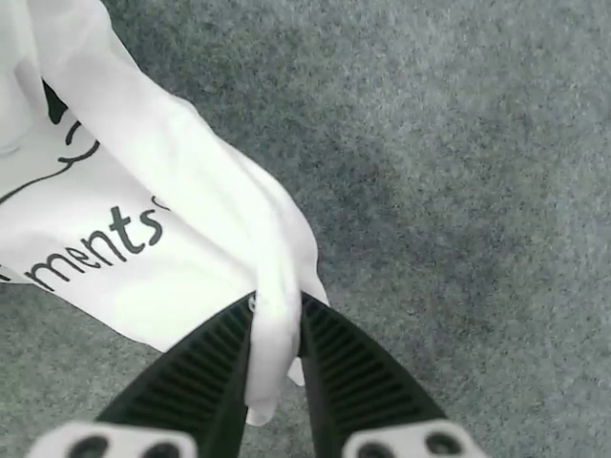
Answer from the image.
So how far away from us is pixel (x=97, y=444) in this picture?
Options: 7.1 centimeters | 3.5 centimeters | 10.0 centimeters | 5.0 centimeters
7.1 centimeters
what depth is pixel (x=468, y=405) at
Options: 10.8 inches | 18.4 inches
10.8 inches
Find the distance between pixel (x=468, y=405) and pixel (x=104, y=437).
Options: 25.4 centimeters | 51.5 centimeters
25.4 centimeters
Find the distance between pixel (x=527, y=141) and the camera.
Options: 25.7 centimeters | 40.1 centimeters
25.7 centimeters
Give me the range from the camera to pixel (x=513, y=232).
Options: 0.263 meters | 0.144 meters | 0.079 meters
0.263 meters
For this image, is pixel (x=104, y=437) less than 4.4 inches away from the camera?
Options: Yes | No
Yes
